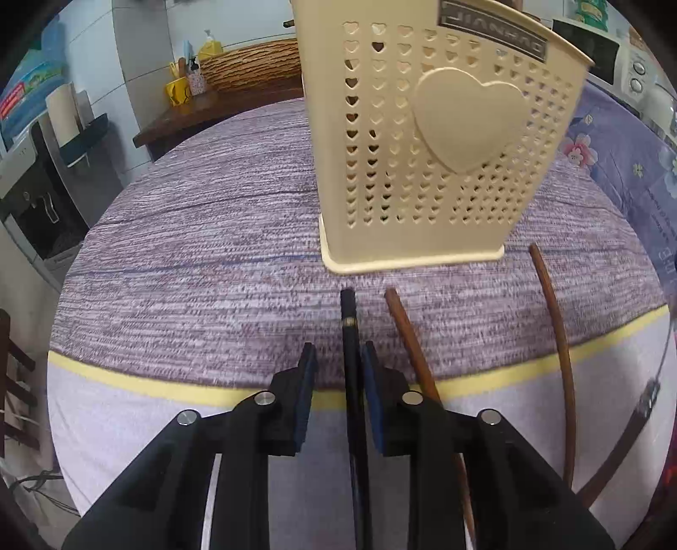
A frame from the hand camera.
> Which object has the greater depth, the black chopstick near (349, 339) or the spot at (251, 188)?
the spot at (251, 188)
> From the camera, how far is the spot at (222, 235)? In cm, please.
18.4 centimeters
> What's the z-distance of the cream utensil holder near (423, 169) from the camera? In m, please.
0.105 meters
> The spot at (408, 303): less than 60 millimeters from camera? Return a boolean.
false
